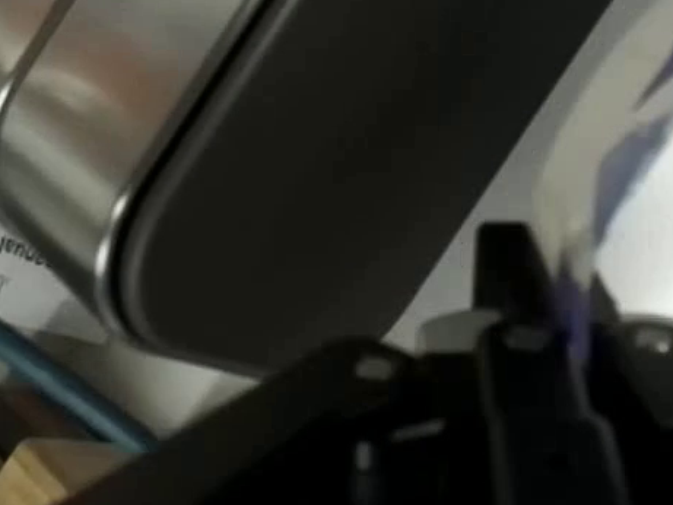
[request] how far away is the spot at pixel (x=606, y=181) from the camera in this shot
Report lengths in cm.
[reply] The spot at pixel (x=606, y=181) has a depth from the camera of 14.0 centimeters.
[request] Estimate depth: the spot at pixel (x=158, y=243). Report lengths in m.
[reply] The distance from the camera to the spot at pixel (x=158, y=243) is 0.220 meters.
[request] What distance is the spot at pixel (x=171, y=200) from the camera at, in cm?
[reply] Measured from the camera, the spot at pixel (x=171, y=200) is 21.5 centimeters away.
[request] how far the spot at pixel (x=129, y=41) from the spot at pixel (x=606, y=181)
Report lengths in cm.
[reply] From the spot at pixel (x=129, y=41) to the spot at pixel (x=606, y=181) it is 11.7 centimeters.
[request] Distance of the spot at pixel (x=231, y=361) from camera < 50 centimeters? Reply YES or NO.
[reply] YES.
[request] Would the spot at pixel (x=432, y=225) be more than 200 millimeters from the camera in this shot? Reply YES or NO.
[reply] YES.
